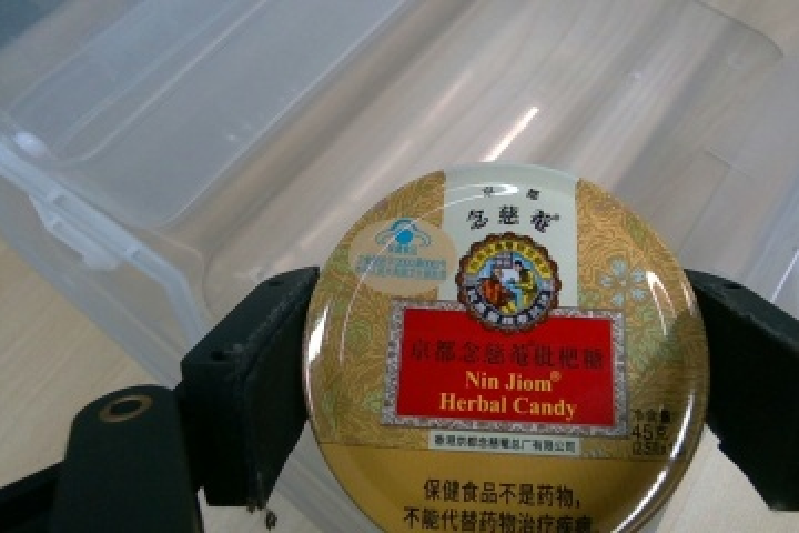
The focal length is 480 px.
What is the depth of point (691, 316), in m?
0.079
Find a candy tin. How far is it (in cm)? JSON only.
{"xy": [507, 367], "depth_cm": 7.7}
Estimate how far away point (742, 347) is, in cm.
7.7
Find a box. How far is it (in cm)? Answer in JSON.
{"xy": [203, 127], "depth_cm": 25.1}
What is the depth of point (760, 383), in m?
0.073
